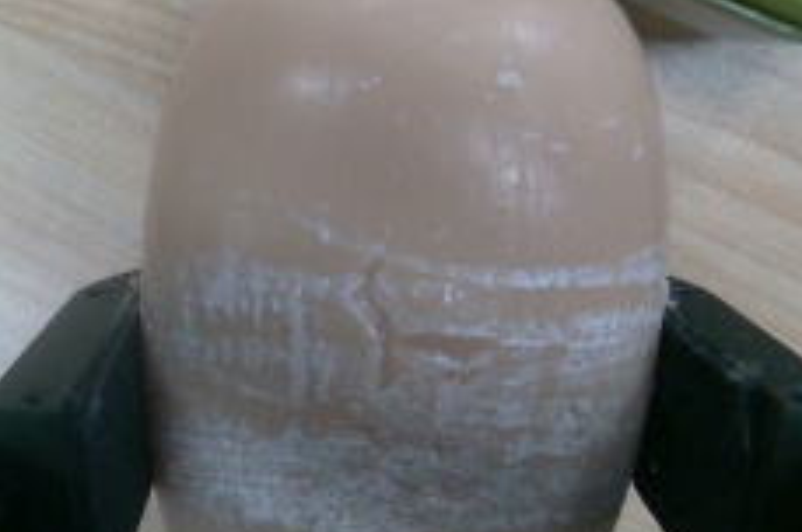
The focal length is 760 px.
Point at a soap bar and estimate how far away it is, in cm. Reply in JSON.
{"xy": [408, 229], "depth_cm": 6.7}
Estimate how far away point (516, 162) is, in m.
0.067
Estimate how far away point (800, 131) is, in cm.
13.5
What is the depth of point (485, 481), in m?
0.075
